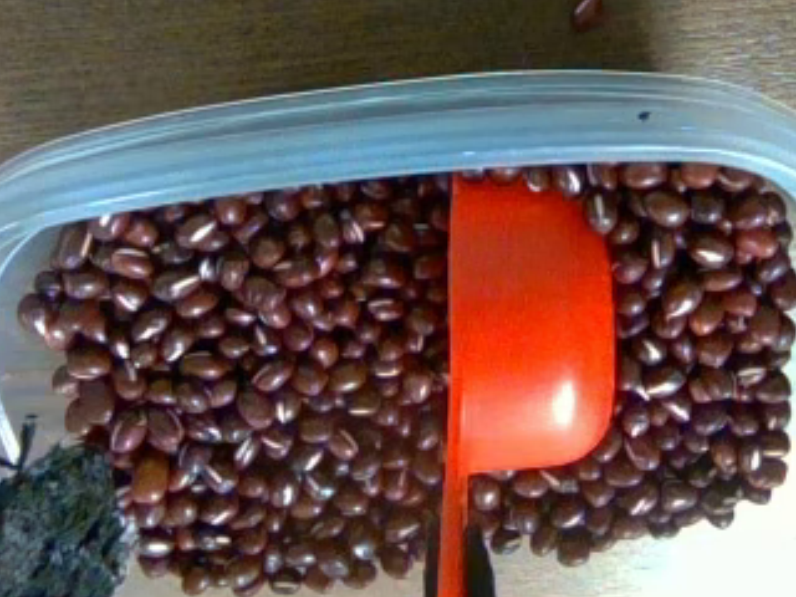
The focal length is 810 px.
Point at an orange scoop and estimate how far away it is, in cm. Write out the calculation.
Pixel: (531, 262)
Edge pixels: (448, 414), (607, 419)
Size in the image = √((607 - 448)² + (419 - 414)²) = 159 px
Real size ≈ 2.9 cm
Distance = focal length × real size / size in the image = 810 × 2.9 / 159 = 14.8 cm
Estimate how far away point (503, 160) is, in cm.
11.5
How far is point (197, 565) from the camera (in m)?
0.160
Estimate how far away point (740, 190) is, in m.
0.142
